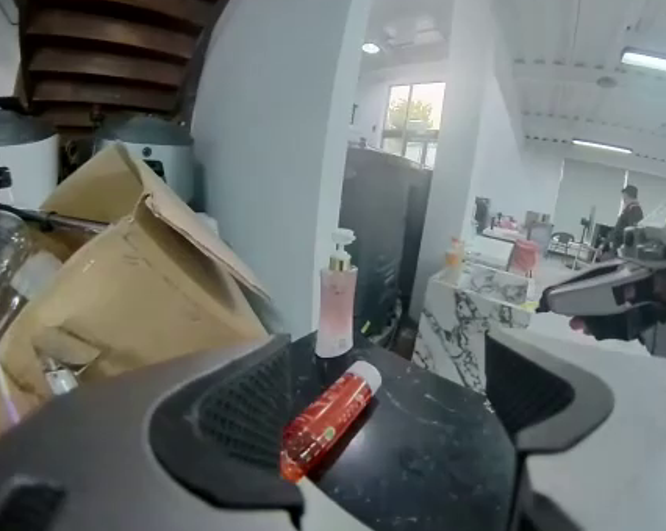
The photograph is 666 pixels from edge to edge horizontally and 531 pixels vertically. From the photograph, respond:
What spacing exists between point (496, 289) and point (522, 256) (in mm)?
2455

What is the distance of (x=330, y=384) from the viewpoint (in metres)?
0.42

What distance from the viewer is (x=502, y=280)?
3.693 ft

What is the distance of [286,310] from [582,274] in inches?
37.66

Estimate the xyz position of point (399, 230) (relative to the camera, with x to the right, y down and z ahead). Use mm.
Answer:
(369, -194, 1275)

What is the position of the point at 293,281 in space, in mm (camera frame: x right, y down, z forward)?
(-150, 62, 916)

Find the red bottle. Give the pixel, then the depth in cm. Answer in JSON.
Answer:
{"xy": [327, 420], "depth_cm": 29.9}

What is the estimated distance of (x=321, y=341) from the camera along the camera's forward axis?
48.3 cm

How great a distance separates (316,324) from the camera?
899 millimetres

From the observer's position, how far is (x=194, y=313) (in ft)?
1.13

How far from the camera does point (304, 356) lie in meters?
0.49

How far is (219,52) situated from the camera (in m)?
1.27

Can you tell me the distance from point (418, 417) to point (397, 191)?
3.403ft

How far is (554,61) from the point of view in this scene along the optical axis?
129.6cm

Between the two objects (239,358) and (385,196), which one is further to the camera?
(385,196)

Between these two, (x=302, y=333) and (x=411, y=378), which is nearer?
(x=411, y=378)

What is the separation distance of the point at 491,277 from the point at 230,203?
1.51 metres

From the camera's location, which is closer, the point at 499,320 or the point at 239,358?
the point at 239,358
